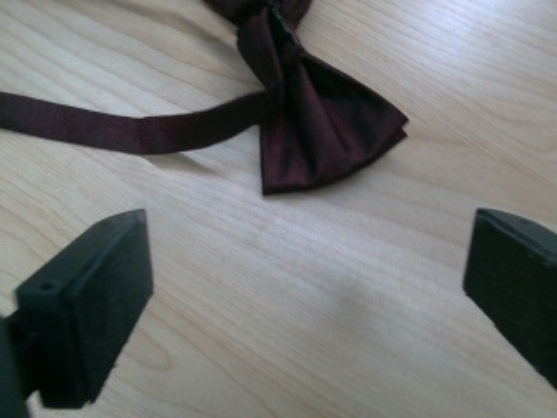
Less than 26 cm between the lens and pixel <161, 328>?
Yes.
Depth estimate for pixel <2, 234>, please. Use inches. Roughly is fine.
About 5 in.
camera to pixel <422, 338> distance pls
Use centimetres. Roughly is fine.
About 14 cm.
